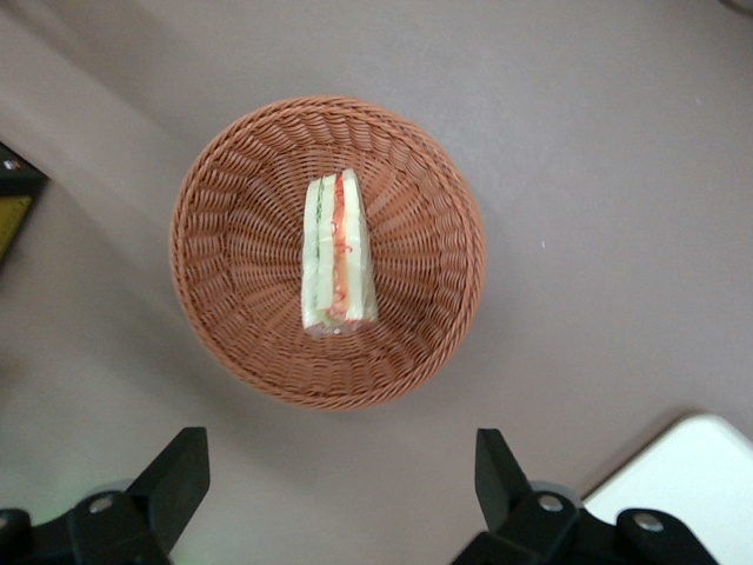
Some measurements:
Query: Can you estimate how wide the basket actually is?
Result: 0.289 m.
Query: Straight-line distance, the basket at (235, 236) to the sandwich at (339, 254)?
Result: 0.148 m.
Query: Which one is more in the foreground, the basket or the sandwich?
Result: The sandwich.
